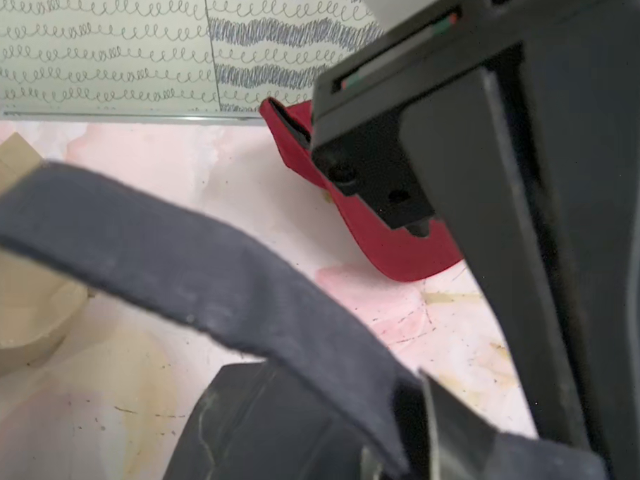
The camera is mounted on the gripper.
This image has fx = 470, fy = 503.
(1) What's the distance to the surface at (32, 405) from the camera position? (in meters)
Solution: about 0.341 m
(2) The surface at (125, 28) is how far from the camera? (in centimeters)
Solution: about 60.2 cm
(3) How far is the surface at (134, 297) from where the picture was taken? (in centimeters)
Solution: about 4.5 cm
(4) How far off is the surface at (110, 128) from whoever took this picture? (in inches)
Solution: about 22.7 in
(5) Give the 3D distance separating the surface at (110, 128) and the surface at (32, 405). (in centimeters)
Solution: about 34.1 cm
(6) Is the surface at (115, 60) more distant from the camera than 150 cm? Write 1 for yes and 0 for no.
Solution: 0
